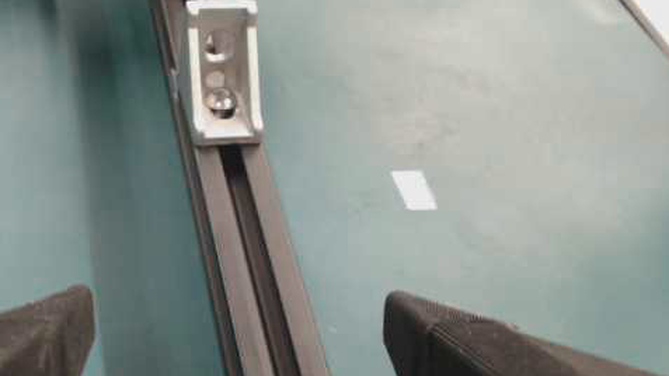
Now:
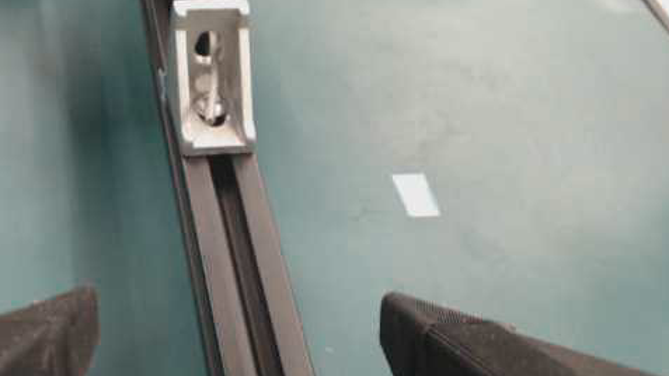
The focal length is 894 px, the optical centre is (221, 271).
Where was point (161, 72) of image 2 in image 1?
[174, 71]
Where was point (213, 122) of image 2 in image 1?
[223, 115]
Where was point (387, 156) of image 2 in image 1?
[387, 155]
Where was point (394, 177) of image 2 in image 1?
[394, 174]
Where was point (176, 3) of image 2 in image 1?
[188, 3]
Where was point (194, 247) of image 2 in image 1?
[206, 231]
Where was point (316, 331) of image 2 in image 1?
[321, 315]
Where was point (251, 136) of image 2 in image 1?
[259, 127]
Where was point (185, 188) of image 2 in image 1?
[198, 177]
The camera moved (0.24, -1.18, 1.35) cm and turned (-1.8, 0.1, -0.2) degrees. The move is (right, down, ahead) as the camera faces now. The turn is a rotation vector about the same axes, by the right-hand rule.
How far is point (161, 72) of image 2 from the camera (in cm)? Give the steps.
In image 1: (174, 71)
Lens distortion: small
Corrected for the turn = (174, 71) rotated by (1.8, -0.1, 0.2) degrees = (173, 41)
Parallax in y = 41 - 72 = -31 px
Pixels from centre = 41 - 271 = -230 px
Depth = (focal length * move down - pixels from centre * move ahead) / parallax = (894 * (-1.18) - (-230) * 1.35) / (-31) = (-1054.92 - (-310.5)) / (-31) = -744.42 / (-31) = 24.0 cm
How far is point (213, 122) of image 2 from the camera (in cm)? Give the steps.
In image 1: (223, 115)
Lens distortion: small
Corrected for the turn = (223, 115) rotated by (1.8, -0.1, 0.2) degrees = (222, 86)
Parallax in y = 86 - 122 = -36 px
Pixels from centre = 86 - 271 = -185 px
Depth = (focal length * move down - pixels from centre * move ahead) / parallax = (894 * (-1.18) - (-185) * 1.35) / (-36) = (-1054.92 - (-249.75)) / (-36) = -805.17 / (-36) = 22.4 cm
